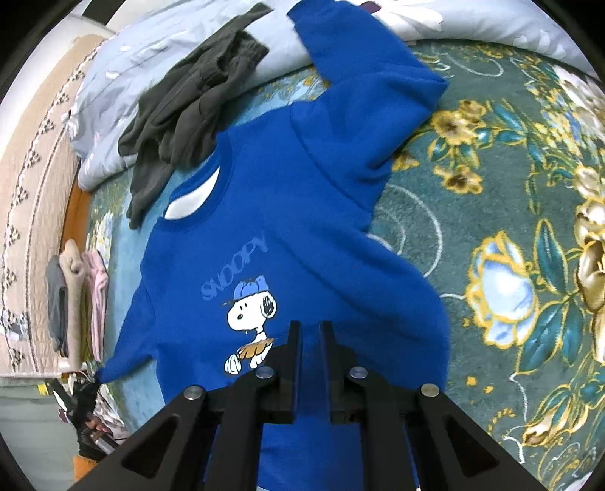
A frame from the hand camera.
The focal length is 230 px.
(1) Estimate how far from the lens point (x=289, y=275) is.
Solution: 20 cm, roughly.
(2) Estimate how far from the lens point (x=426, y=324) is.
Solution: 14 cm, roughly.
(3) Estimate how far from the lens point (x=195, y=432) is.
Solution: 5 cm, roughly.
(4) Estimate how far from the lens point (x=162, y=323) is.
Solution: 29 cm, roughly.
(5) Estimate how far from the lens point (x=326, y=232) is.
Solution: 18 cm, roughly.
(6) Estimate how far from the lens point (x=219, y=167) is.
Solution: 24 cm, roughly.
